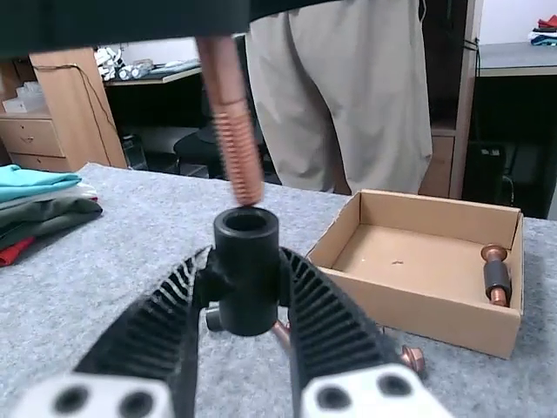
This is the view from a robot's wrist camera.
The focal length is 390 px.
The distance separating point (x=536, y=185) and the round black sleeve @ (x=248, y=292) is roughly 1.698m.
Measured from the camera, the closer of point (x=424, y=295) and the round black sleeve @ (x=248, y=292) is the round black sleeve @ (x=248, y=292).
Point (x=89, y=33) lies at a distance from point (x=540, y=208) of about 1.724m.
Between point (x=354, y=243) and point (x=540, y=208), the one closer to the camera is point (x=354, y=243).
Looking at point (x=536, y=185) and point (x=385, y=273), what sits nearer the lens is point (x=385, y=273).
